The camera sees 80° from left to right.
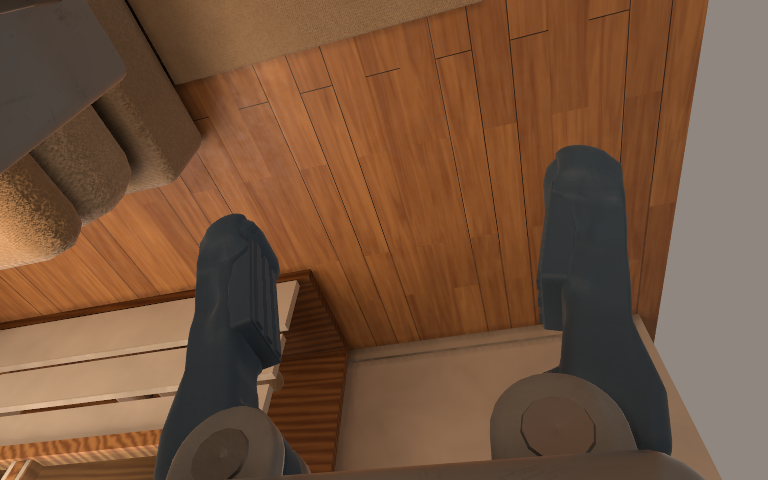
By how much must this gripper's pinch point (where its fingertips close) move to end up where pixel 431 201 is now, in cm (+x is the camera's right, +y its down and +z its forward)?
(20.6, -16.4, 191.4)

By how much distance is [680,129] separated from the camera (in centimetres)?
177.3

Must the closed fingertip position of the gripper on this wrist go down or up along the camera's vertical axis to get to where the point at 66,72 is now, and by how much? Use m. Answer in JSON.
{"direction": "up", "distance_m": 0.093}

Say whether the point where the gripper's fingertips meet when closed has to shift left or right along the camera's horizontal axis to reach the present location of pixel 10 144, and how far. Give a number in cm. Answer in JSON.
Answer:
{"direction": "left", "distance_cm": 19.4}

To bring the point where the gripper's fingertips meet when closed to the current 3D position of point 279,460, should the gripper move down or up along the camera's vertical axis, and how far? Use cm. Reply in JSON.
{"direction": "down", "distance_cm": 4.1}

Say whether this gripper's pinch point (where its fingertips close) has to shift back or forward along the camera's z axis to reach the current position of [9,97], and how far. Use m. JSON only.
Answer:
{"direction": "forward", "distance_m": 0.114}

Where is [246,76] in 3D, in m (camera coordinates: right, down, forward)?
(-0.512, -0.609, 1.712)

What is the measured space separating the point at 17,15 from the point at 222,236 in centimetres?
24.1

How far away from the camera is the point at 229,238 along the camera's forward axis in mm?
115

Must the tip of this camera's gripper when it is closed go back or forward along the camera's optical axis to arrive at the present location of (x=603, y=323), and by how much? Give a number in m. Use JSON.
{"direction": "back", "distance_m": 0.050}

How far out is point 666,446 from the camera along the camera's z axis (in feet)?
0.193

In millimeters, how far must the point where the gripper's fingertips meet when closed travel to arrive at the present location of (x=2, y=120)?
230

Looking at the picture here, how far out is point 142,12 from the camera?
1.560 m

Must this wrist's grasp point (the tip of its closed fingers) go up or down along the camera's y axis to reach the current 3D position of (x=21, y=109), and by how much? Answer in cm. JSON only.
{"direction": "up", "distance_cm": 6.2}

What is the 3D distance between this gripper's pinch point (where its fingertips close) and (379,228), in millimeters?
2025

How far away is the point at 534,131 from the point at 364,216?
2.654 feet

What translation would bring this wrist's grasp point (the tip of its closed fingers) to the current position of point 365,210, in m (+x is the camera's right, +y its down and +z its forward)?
(-0.088, -0.127, 1.961)

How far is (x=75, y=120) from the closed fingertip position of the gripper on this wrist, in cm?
151.3

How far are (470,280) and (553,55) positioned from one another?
112.9 centimetres

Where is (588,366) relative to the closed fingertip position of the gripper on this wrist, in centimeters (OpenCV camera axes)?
(2.6, 2.6, -5.4)
